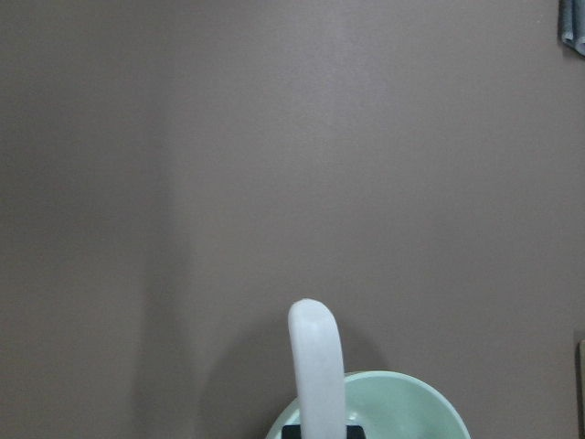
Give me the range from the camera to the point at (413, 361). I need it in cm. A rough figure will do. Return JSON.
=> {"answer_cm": 31}
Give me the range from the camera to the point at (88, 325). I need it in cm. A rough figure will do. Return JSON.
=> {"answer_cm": 25}
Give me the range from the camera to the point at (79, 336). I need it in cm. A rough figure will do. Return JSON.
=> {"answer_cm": 25}
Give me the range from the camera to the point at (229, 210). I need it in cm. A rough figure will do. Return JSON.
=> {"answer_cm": 28}
